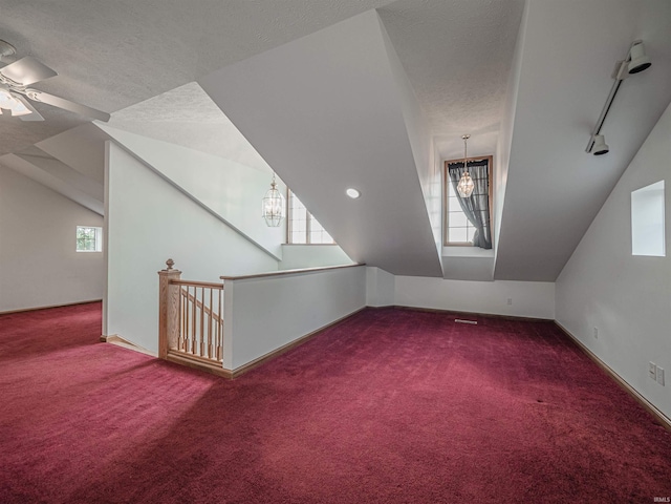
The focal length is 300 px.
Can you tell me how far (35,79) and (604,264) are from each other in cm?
532

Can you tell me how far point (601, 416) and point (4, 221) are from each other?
9215 mm

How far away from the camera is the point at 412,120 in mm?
3293

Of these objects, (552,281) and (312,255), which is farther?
(312,255)

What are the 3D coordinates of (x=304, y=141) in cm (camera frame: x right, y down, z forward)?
(-34, -122, 335)

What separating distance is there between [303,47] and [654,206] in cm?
324

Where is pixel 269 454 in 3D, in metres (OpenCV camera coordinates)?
(-0.41, 1.26, 1.90)

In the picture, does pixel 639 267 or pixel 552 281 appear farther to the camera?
pixel 552 281

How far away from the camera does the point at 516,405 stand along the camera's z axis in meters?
2.51

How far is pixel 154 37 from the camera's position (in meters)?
2.09

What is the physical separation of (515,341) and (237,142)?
536 cm

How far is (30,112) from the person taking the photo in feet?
8.20

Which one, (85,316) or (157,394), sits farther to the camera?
(85,316)

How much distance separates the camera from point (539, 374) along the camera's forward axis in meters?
3.15

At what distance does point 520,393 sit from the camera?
8.98 feet

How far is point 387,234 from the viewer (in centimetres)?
481

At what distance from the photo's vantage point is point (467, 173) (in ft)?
15.8

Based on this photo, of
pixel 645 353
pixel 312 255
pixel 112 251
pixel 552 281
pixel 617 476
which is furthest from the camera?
pixel 312 255

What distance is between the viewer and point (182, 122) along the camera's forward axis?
4.24m

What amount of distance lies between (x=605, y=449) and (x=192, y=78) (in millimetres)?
4134

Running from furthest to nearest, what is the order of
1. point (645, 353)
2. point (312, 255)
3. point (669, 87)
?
point (312, 255) > point (645, 353) > point (669, 87)

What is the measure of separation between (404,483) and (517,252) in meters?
3.87

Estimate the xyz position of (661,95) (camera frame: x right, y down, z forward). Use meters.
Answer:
(2.25, -1.08, 2.10)
